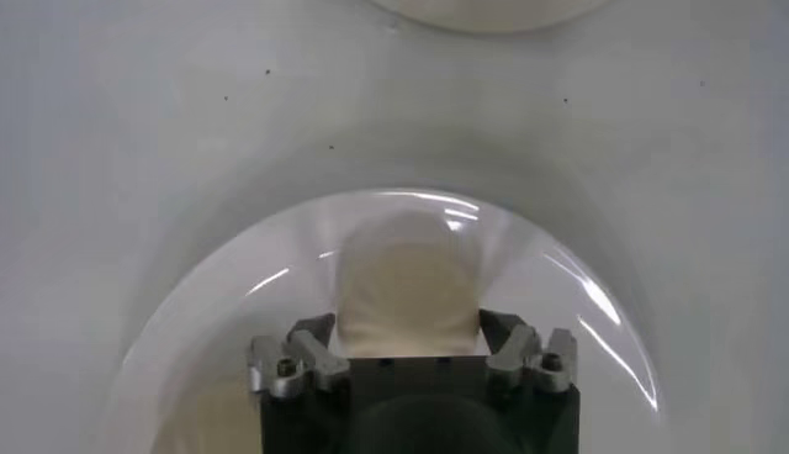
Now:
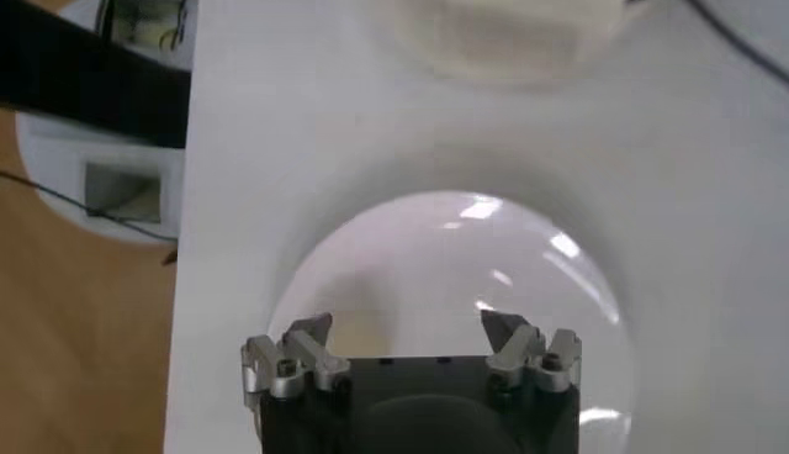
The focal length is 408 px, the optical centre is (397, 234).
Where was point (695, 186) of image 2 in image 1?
[740, 174]
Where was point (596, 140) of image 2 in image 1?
[606, 108]
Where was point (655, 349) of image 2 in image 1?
[691, 403]
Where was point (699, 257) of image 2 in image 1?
[747, 271]
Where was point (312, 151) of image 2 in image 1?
[191, 121]
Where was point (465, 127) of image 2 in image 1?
[422, 88]
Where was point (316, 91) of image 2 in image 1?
[197, 31]
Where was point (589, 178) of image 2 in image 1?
[599, 162]
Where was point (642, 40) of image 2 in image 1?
out of view
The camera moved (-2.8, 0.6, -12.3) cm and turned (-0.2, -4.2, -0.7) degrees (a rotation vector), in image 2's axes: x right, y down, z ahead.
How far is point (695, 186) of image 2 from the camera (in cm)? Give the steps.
In image 1: (740, 174)
Lens distortion: small
Corrected for the turn = (740, 174) rotated by (0.2, 4.2, 0.7) degrees = (795, 173)
Shift in x = 795 - 695 = 100 px
Pixels from centre = 795 - 397 = 398 px
Depth = (focal length * move right - pixels from centre * move ahead) / shift = (408 * (-2.8) - 398 * (-12.3)) / 100 = (-1142.4 - (-4895.4)) / 100 = 3753 / 100 = 37.5 cm
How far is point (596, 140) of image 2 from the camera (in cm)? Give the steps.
In image 1: (606, 108)
Lens distortion: small
Corrected for the turn = (606, 108) rotated by (0.2, 4.2, 0.7) degrees = (647, 104)
Shift in x = 647 - 596 = 51 px
Pixels from centre = 647 - 397 = 250 px
Depth = (focal length * move right - pixels from centre * move ahead) / shift = (408 * (-2.8) - 250 * (-12.3)) / 51 = (-1142.4 - (-3075)) / 51 = 1932.6 / 51 = 37.9 cm
